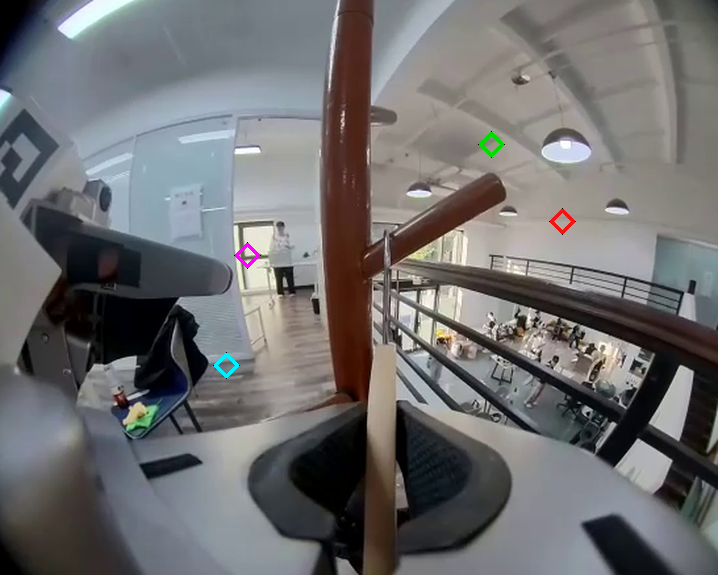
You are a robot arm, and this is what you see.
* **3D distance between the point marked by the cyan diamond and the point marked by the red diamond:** 736cm
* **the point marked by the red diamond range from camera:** 356cm
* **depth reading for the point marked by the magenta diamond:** 453cm
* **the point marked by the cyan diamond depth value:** 183cm
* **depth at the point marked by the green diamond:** 325cm
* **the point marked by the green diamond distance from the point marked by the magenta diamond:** 603cm
